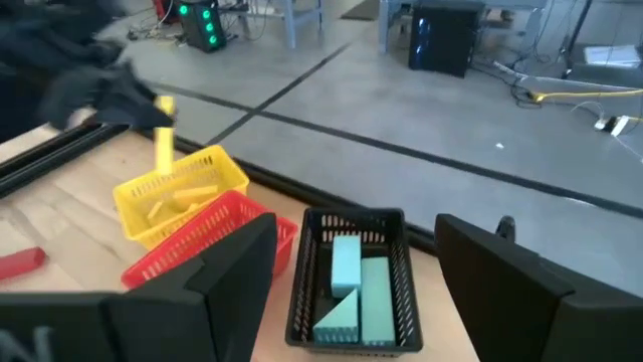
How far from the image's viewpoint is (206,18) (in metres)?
3.291

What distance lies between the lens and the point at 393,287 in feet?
1.126

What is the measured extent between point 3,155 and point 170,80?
2.625 m

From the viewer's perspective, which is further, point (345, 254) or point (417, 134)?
point (417, 134)

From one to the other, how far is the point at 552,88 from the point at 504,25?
0.709 m

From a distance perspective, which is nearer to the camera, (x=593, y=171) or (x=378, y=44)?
(x=593, y=171)

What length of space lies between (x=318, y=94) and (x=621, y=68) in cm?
221.4

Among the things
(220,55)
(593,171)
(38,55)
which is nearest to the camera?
(38,55)

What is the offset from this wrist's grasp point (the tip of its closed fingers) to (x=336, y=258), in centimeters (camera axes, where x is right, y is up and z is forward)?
(0.7, -6.9, 24.3)

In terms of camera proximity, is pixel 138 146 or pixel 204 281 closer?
pixel 204 281

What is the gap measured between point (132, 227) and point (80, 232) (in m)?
0.127

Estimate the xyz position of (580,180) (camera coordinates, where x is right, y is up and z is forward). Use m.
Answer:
(1.416, -0.011, 1.743)

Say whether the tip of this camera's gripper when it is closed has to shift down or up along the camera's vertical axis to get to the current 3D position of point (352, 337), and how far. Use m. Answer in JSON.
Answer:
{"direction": "down", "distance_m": 0.129}

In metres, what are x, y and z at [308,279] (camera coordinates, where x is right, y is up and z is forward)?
(-0.012, -0.105, 0.338)

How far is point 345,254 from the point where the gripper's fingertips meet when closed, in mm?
257

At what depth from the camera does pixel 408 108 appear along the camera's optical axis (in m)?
2.387

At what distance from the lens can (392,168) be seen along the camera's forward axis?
6.156ft

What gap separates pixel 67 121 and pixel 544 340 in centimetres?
35.3

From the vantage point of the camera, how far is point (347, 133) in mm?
2159

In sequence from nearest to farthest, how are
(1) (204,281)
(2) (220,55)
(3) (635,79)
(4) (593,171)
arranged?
(1) (204,281) < (4) (593,171) < (3) (635,79) < (2) (220,55)

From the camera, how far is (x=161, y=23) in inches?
163.32

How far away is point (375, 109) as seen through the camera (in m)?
2.392

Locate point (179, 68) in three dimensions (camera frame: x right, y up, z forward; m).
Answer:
(-1.368, 1.065, 3.128)

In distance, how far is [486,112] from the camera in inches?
90.33

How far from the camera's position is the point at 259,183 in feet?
1.646

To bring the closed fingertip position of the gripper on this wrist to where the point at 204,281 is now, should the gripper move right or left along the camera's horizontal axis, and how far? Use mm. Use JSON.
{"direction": "left", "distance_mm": 33}

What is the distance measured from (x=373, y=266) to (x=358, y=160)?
1613mm
